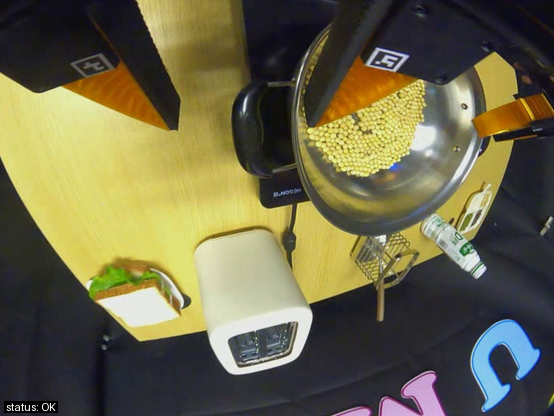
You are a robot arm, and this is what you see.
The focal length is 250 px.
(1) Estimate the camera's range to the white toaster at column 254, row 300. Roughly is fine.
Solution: 0.27 meters.
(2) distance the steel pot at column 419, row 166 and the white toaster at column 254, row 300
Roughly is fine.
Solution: 0.28 meters.
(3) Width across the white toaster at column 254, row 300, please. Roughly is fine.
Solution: 0.12 meters.
